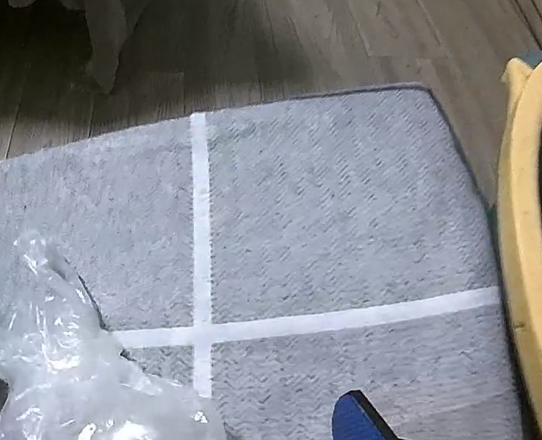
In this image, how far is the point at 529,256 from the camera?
14.5 centimetres

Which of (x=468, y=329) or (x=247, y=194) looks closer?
(x=468, y=329)

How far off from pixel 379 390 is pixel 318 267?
5.5 centimetres

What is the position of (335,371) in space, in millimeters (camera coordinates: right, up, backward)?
(27, -56, -163)

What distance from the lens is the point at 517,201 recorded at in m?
0.15

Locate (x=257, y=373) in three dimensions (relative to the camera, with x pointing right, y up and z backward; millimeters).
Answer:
(-4, -58, -164)

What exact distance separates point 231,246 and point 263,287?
2.3 cm

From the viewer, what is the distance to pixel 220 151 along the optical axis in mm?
208

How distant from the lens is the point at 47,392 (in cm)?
13.0

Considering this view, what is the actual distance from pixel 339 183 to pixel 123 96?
425mm

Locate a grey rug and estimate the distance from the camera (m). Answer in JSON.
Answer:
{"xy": [305, 209], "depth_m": 0.193}

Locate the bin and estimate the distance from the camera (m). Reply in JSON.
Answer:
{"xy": [530, 267], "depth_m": 0.144}

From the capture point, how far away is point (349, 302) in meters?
0.17

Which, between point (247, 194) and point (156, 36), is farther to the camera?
point (156, 36)

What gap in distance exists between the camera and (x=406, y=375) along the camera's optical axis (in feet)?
0.53

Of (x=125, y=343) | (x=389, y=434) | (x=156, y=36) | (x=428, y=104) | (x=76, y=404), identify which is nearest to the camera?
(x=389, y=434)

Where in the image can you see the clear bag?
(101, 420)

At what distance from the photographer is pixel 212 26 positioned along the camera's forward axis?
1.935ft

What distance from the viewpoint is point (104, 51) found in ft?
1.67

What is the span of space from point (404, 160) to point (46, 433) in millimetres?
185
